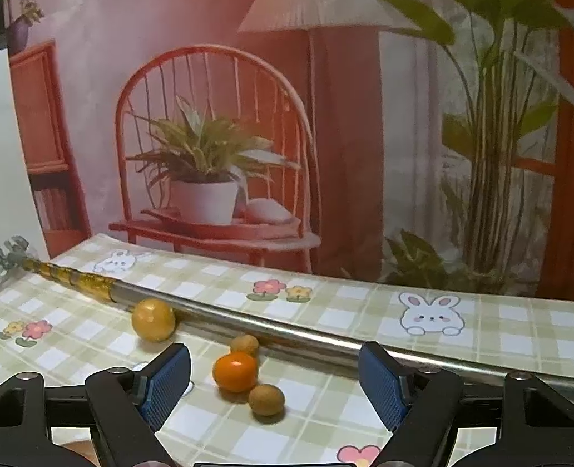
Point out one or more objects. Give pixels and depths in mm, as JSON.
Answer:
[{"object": "checked tablecloth", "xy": [505, 337], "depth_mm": 389}, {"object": "yellow round fruit", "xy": [152, 319], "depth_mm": 412}, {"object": "long metal pole", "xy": [294, 331], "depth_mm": 388}]

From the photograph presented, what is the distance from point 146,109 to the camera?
746 mm

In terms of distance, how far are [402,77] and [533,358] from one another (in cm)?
44.0

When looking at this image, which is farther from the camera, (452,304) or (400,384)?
(452,304)

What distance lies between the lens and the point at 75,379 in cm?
37.1

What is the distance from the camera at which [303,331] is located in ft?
1.26

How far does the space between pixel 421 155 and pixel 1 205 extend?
136.3 cm

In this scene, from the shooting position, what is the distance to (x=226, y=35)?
64.3 cm

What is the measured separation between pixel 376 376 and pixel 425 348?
0.32 metres

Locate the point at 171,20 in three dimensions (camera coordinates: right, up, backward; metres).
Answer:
(-0.204, 0.384, -0.658)

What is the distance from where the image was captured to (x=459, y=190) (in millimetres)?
628

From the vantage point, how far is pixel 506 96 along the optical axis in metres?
0.54

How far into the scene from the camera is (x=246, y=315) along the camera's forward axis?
418 mm

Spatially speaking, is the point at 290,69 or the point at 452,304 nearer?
the point at 452,304

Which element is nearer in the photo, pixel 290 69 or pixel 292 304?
pixel 292 304

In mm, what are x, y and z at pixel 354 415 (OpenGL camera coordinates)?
(56, -150, -318)

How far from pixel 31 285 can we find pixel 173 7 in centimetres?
53.2

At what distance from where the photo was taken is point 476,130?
0.58 m
